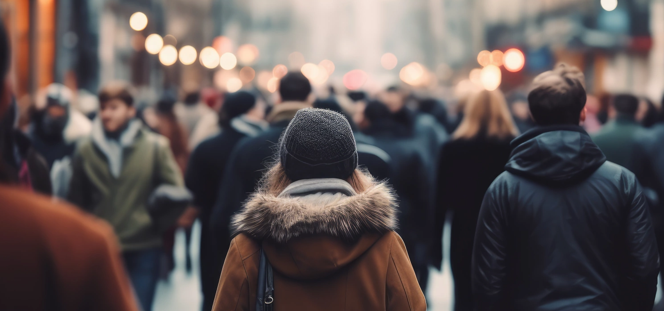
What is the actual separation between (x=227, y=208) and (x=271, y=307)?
2.49m

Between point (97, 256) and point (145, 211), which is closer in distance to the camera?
point (97, 256)

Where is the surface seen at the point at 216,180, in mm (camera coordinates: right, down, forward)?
(-896, 197, 6307)

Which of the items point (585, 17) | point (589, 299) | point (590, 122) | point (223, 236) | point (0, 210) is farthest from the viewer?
point (585, 17)

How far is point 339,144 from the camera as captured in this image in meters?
2.93

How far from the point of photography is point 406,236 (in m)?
5.73

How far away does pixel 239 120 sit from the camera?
646 centimetres

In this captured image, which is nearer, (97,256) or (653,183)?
(97,256)

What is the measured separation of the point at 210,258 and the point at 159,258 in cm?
50

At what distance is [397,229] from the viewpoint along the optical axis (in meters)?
5.44

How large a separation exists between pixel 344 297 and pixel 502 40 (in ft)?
178

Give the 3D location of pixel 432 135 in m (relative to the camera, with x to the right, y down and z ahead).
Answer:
(1.30, -0.26, 10.54)

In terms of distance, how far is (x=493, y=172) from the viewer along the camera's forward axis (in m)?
6.10

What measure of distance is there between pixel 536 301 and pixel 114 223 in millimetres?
3449

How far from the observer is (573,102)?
151 inches

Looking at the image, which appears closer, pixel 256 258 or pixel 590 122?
pixel 256 258

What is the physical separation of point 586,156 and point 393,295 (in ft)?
4.42

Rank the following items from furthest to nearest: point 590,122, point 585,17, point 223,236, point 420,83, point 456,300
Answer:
point 420,83
point 585,17
point 590,122
point 456,300
point 223,236

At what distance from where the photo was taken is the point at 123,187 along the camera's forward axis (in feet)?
19.9

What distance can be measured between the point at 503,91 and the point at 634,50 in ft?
35.6

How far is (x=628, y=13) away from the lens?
28.5m

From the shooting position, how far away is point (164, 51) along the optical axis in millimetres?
26517

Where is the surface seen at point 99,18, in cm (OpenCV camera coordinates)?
(-744, -441, 2607)
